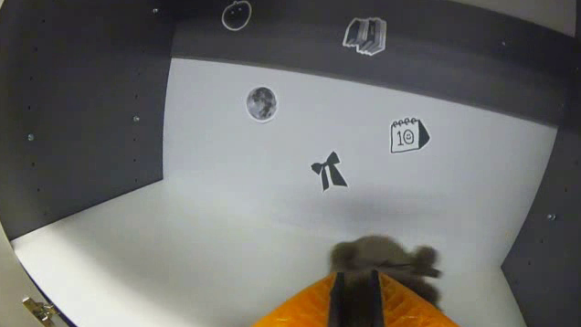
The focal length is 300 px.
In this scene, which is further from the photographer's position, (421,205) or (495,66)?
(421,205)

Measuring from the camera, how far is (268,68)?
31.3cm

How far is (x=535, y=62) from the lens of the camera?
0.198 meters

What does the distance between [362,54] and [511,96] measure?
16.0 centimetres

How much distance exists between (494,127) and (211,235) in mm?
330

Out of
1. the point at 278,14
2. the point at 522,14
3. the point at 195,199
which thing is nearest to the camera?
the point at 522,14

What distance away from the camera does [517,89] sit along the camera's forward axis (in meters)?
0.215

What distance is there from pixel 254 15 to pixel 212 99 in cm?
12.5

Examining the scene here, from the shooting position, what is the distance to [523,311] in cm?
17.6

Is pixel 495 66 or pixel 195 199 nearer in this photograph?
pixel 495 66

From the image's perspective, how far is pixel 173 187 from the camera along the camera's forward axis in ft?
1.363

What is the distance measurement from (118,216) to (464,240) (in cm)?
41.0

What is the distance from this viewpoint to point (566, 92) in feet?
0.620

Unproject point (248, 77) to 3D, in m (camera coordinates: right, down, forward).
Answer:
(-0.052, -0.111, 0.324)

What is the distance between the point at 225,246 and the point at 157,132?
211 mm

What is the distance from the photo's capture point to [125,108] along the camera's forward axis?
323 millimetres

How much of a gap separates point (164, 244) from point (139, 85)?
0.720 feet

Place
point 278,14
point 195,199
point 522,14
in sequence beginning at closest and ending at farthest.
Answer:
point 522,14
point 278,14
point 195,199

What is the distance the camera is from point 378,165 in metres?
0.291

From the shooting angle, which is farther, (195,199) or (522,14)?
(195,199)

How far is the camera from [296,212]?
0.344 meters

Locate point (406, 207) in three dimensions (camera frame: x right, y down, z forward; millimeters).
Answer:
(122, 55, 291)

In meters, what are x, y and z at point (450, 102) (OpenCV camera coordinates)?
(0.153, -0.068, 0.246)
